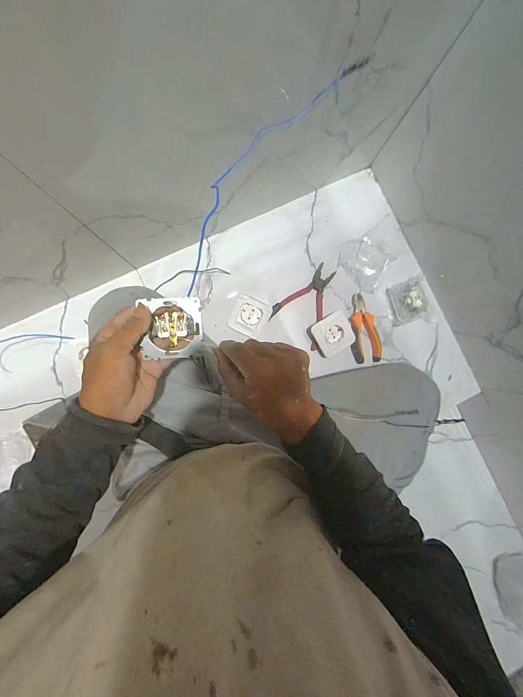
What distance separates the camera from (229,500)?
0.30 m

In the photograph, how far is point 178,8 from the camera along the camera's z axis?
44.4cm

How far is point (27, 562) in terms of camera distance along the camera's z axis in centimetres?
25.0

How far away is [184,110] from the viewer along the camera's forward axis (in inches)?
21.17

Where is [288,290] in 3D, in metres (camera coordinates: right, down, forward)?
(0.061, -0.129, 0.609)

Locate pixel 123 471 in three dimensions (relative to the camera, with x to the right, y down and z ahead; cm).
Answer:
(-22.4, 20.0, 44.2)

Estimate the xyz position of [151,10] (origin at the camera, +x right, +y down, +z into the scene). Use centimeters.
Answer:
(-17.6, -54.3, 43.7)

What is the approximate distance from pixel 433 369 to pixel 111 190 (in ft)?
2.68

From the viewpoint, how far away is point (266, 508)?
30.2 centimetres

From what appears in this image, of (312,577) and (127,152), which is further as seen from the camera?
(127,152)

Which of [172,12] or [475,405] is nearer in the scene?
[172,12]

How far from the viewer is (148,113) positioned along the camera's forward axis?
523 mm

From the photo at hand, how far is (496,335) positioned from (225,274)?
58.3 centimetres

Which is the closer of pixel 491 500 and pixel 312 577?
pixel 312 577

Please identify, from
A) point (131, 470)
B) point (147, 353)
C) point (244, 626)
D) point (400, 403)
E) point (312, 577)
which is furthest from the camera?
point (400, 403)

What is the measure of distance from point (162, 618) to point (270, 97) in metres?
0.76

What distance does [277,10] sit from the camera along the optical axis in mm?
449

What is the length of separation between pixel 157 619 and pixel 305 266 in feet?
1.96

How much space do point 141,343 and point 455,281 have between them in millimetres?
659

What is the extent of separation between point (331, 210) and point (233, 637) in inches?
27.99

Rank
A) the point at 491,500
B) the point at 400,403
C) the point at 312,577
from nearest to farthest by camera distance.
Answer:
the point at 312,577, the point at 400,403, the point at 491,500

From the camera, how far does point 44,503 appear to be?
0.26 m

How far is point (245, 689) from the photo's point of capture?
0.491ft
